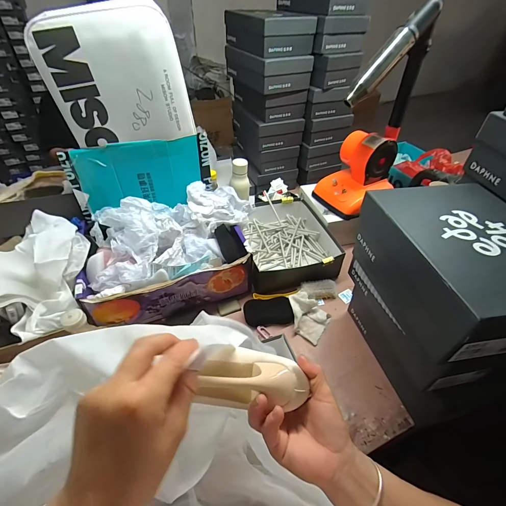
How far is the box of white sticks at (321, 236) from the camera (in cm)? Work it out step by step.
Endpoints: (251, 271), (345, 254)
Actual size ≈ 30.1 cm
Size in the image = √((345 - 251)² + (271 - 254)²) = 96 px
Focal length ≈ 290 px
Depth = focal length · actual size / size in the image = 290 · 30.1 / 96 = 90.9 cm
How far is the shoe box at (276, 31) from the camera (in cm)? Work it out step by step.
Endpoints: (225, 28), (315, 33)
Actual size ≈ 29.0 cm
Size in the image = √((315 - 225)² + (33 - 28)²) = 90 px
Depth = focal length · actual size / size in the image = 290 · 29.0 / 90 = 93.4 cm
